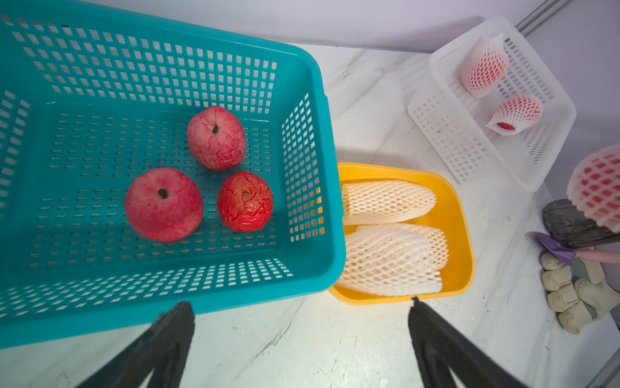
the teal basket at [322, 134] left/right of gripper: right
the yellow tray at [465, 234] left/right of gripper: right
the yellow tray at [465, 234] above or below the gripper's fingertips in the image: above
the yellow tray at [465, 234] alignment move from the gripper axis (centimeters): 24.1 to the right, 11.3 down
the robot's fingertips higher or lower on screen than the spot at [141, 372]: higher
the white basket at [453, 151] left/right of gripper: right
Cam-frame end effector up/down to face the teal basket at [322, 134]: up
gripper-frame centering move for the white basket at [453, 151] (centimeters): 27.3 to the right, 3.2 down
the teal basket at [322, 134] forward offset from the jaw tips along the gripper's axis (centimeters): 18.3
